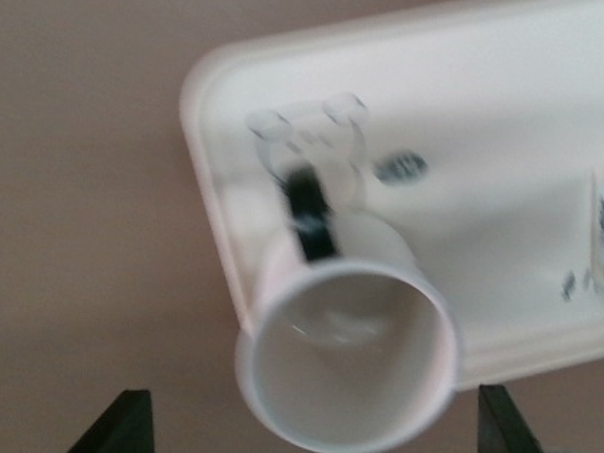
Fingertips: closer than 5 inches to the cup near [346, 359]? True or false? Answer: false
